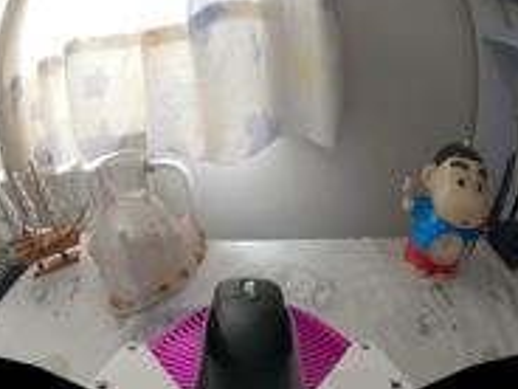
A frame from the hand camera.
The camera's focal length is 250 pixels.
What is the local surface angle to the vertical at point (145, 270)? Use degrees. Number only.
3
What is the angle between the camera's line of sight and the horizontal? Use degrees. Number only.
29
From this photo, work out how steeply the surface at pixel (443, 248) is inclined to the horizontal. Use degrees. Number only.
90
